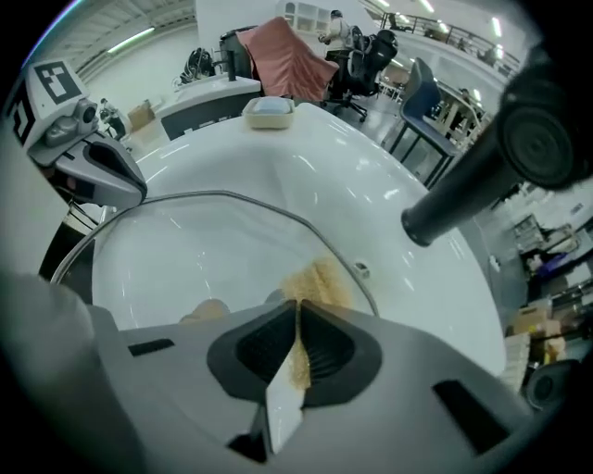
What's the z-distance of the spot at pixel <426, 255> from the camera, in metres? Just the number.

0.102

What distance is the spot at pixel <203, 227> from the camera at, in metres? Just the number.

0.173

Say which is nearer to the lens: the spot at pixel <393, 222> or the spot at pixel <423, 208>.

spot at pixel <423, 208>

